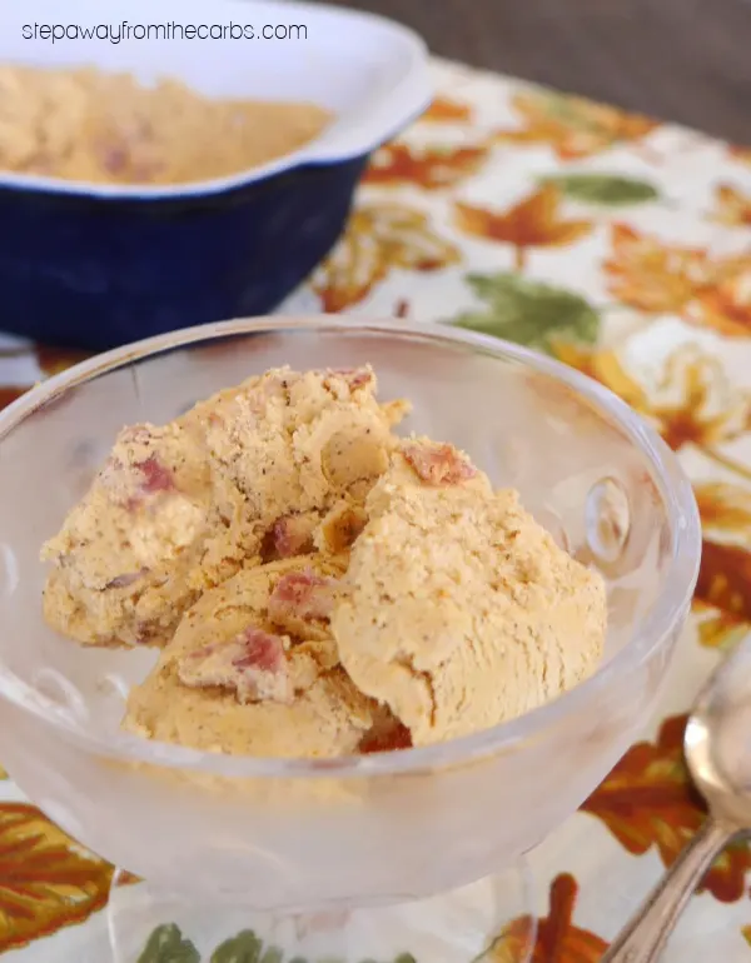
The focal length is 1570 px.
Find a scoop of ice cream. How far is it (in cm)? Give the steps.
Pixel: (215, 500)
Opposite edges: (45, 608), (401, 403)
Span in the image = sqrt((401 - 45)^2 + (608 - 403)^2) = 411 px
True span: about 6.6 cm
Depth = focal length * true span / span in the image = 1570 * 6.6 / 411 = 25.2 cm
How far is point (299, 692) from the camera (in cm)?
22.9
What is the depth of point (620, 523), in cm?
26.7
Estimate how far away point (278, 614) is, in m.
0.239
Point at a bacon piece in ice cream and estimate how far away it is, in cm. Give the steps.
Pixel: (242, 667)
Opposite edges: (178, 663), (287, 669)
Span in the image = sqrt((287 - 178)^2 + (669 - 663)^2) = 109 px
True span: about 1.6 cm
Depth = focal length * true span / span in the image = 1570 * 1.6 / 109 = 23.0 cm
